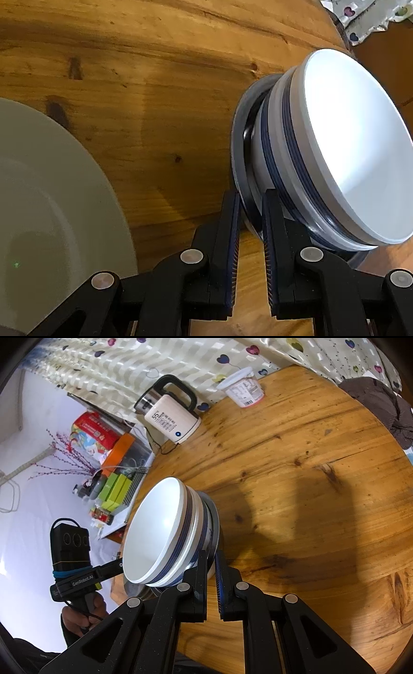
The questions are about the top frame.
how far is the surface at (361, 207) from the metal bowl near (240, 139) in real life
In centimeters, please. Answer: They're about 6.3 centimeters apart.
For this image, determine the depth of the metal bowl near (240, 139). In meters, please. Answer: Around 0.134 meters.
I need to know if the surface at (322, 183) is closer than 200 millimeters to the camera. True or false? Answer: True
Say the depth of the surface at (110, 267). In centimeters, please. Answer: Somewhere near 12.6 centimeters.
